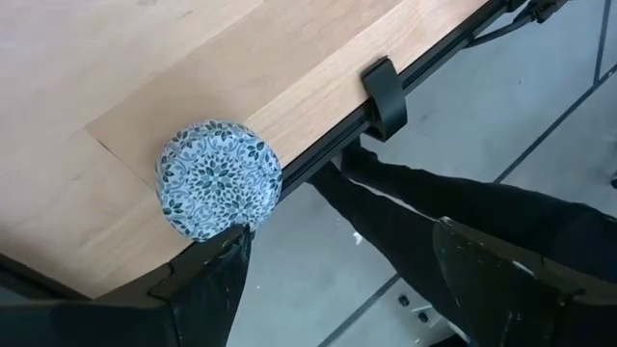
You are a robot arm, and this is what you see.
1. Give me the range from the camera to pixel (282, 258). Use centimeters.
123.4 cm.
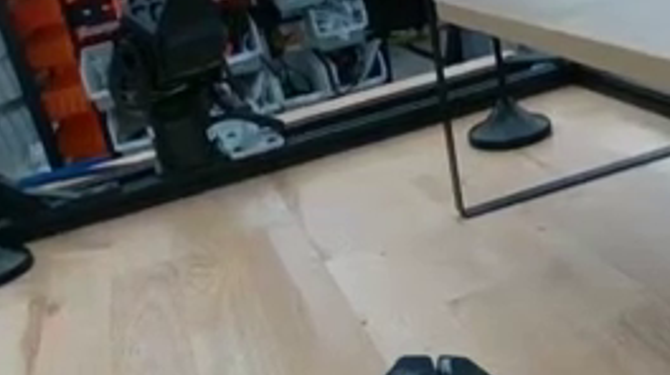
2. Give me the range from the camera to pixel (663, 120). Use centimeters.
64.3 cm.
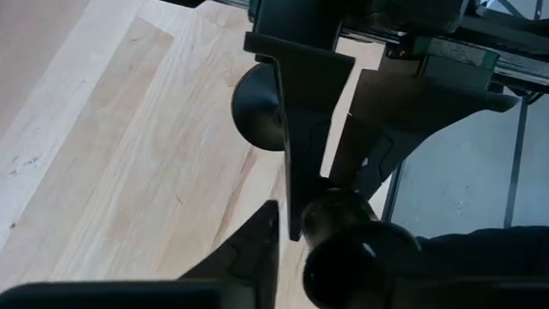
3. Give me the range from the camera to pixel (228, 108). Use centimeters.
39.8 cm.
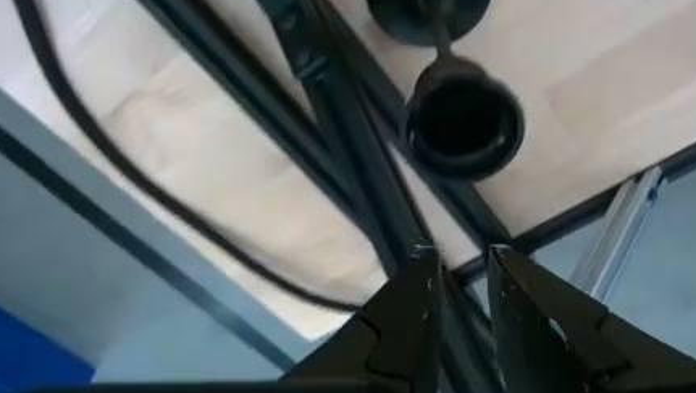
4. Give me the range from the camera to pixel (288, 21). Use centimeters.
25.5 cm.
